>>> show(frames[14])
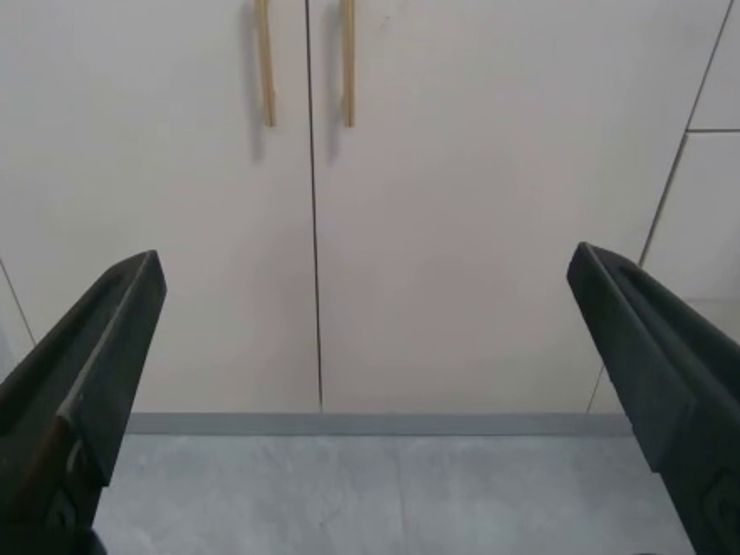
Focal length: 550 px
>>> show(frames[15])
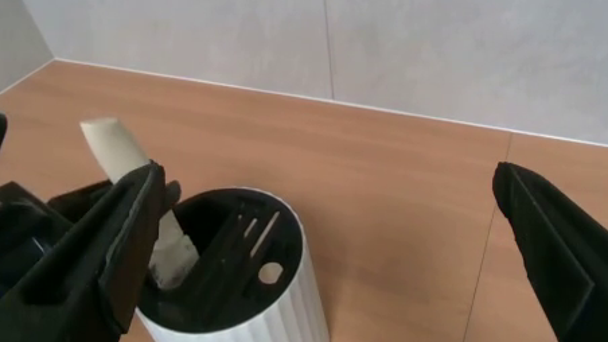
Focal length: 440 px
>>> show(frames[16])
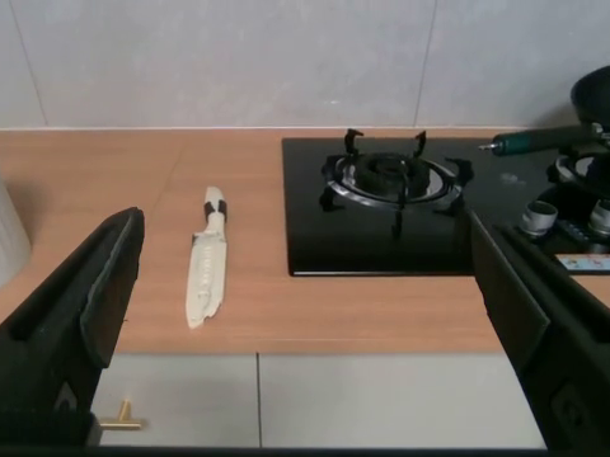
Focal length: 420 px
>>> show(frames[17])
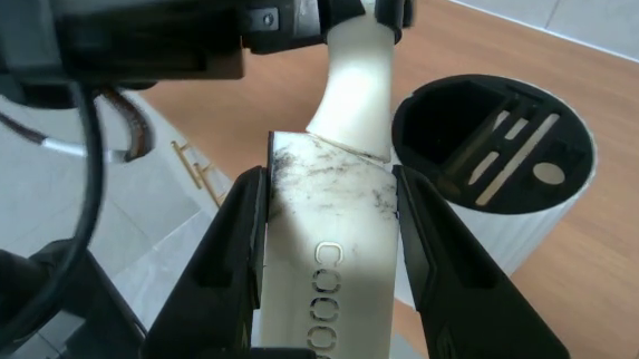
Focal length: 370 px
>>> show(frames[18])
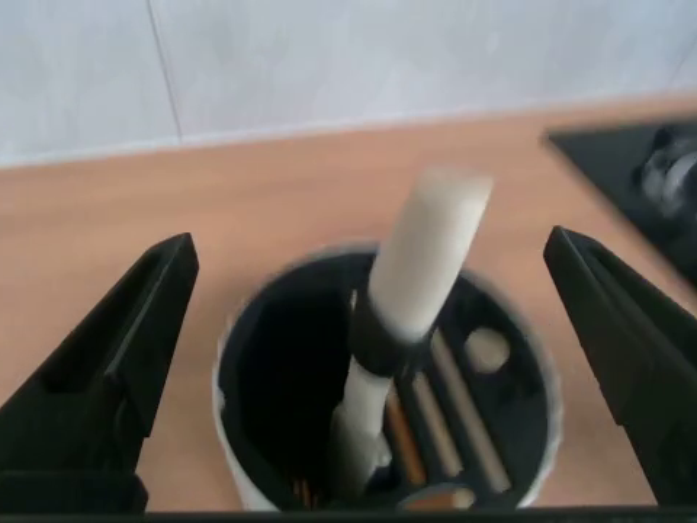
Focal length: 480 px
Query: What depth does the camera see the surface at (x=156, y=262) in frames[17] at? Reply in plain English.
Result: In camera coordinates, the surface at (x=156, y=262) in frames[17] has a depth of 1.257 m.
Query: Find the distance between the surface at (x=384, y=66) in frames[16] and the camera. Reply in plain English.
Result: The depth of the surface at (x=384, y=66) in frames[16] is 0.812 m.
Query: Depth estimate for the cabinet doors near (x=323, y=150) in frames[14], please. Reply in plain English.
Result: The cabinet doors near (x=323, y=150) in frames[14] appears at a camera distance of 0.567 m.
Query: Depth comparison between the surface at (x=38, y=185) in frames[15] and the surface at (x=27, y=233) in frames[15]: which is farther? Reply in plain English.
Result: Of the surface at (x=38, y=185) in frames[15] and the surface at (x=27, y=233) in frames[15], the more distant from the viewpoint is the surface at (x=38, y=185) in frames[15].
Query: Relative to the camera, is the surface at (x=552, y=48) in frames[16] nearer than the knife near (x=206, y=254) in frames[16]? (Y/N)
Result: N
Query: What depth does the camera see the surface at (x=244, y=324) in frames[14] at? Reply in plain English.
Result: The distance from the camera to the surface at (x=244, y=324) in frames[14] is 0.690 m.
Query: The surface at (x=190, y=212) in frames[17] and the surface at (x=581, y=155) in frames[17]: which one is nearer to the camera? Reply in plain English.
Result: Checking the surface at (x=190, y=212) in frames[17] against the surface at (x=581, y=155) in frames[17], the one with less depth is the surface at (x=581, y=155) in frames[17].
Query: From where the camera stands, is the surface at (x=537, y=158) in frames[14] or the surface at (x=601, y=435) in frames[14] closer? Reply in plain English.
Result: In the comparison between the surface at (x=537, y=158) in frames[14] and the surface at (x=601, y=435) in frames[14], the closer to the camera is the surface at (x=537, y=158) in frames[14].
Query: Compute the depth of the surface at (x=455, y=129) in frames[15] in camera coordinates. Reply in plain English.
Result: The range from the camera to the surface at (x=455, y=129) in frames[15] is 0.708 m.
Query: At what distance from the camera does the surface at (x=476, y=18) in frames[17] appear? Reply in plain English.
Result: Along the camera's viewing axis, the surface at (x=476, y=18) in frames[17] is 0.692 m out.
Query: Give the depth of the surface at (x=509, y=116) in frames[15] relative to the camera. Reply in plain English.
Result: The camera depth at the surface at (x=509, y=116) in frames[15] is 0.664 m.
